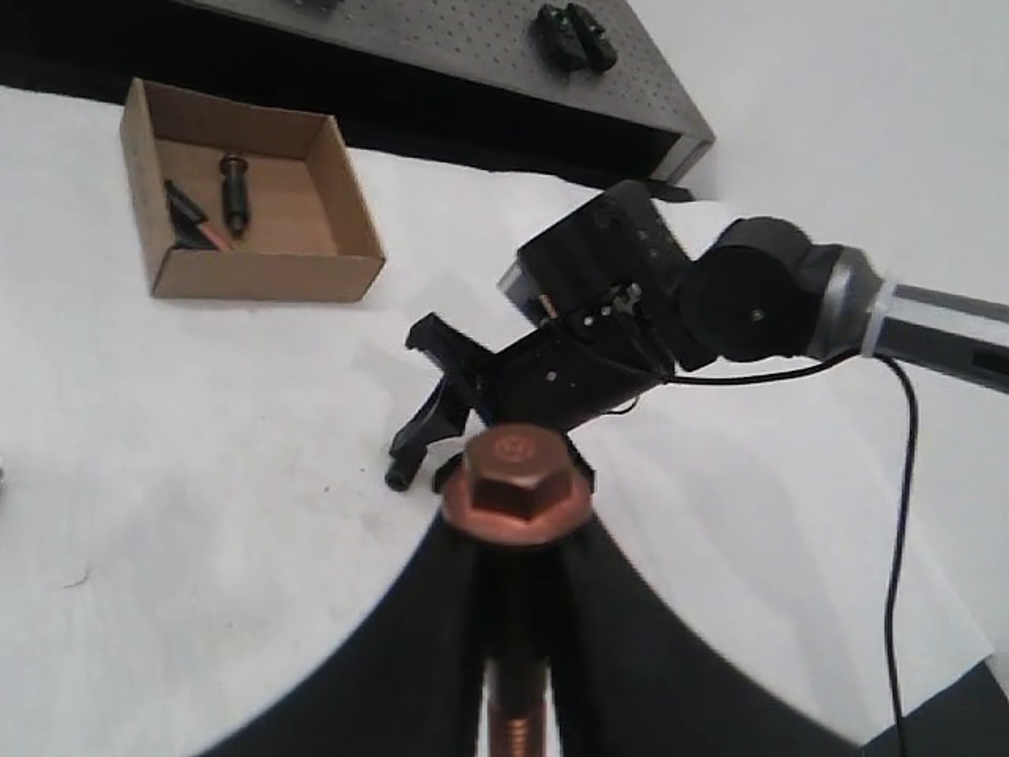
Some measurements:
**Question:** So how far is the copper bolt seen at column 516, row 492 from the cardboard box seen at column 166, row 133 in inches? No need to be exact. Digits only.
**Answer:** 22

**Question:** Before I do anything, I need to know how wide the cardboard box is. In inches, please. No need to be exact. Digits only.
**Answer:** 6

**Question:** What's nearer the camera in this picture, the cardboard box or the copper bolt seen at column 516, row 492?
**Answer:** copper bolt

